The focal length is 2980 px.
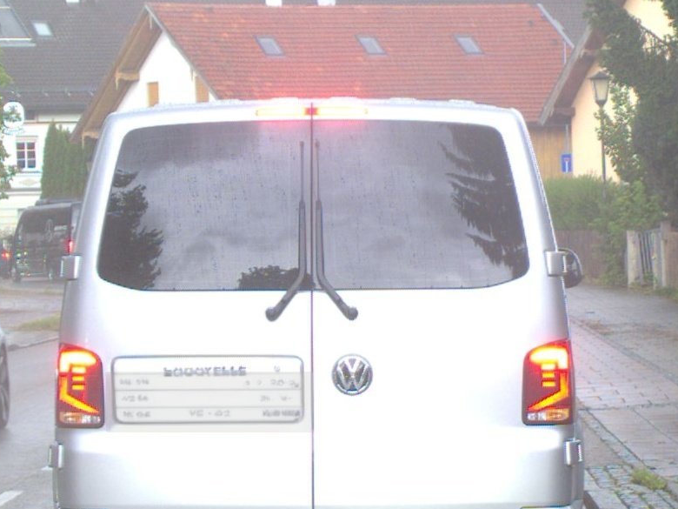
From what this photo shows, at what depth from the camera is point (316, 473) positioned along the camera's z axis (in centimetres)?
983

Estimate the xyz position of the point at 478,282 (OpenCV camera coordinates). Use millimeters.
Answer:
(462, 90, 9881)

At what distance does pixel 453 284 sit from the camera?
9.87 m

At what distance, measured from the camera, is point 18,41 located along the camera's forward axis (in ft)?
219

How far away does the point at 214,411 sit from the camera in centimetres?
991

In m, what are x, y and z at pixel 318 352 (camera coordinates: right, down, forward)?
(-0.07, 0.32, 9.92)

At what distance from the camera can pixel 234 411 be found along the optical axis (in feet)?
32.5

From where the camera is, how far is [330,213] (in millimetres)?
9868

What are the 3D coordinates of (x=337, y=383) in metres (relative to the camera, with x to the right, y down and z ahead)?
(-0.01, 0.42, 9.86)

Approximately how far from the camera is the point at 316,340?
9845 millimetres

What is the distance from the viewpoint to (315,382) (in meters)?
9.73

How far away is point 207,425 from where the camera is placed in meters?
9.88
